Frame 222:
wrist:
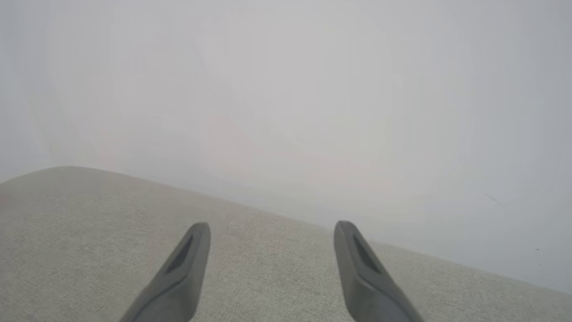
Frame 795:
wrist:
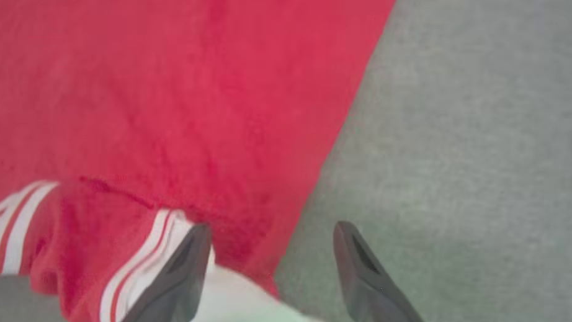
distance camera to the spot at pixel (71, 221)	14.5 cm
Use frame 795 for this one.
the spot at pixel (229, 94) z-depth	17.4 cm
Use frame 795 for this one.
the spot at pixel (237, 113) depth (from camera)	17.1 cm
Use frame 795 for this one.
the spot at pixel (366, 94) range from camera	17.4 cm
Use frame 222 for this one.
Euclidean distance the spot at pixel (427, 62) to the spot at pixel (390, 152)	12.5 cm
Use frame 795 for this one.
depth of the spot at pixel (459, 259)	15.2 cm
